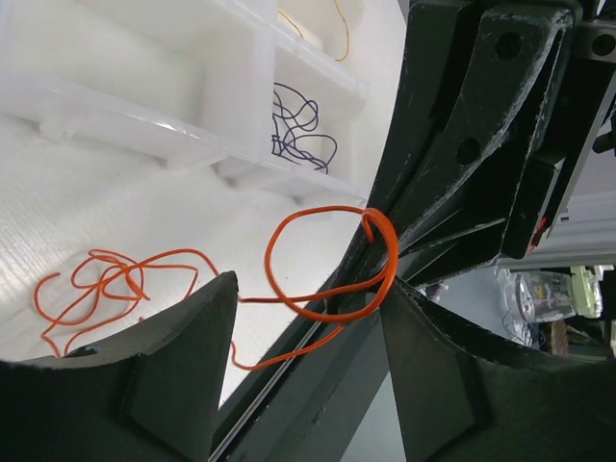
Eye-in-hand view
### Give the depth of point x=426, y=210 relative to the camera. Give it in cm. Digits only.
14

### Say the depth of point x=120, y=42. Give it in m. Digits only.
0.29

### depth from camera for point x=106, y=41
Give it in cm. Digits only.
28

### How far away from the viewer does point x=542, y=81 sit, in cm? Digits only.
11

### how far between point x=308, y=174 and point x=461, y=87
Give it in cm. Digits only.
21

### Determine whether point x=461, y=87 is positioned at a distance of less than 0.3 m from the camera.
Yes.

